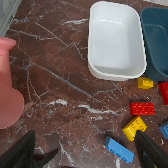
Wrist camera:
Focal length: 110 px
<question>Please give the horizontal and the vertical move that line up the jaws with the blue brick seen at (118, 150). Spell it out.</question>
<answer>Right eighty-one millimetres and down one hundred sixty-four millimetres.</answer>
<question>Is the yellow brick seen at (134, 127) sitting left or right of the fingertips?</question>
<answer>Right.</answer>
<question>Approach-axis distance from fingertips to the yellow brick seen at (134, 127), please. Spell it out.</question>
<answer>One hundred twenty-nine millimetres.</answer>
